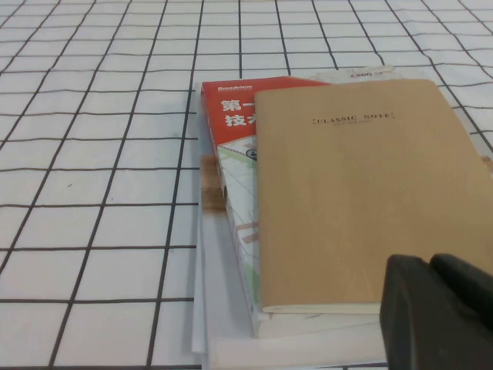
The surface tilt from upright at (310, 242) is 88°.
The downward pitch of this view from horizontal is 40°.
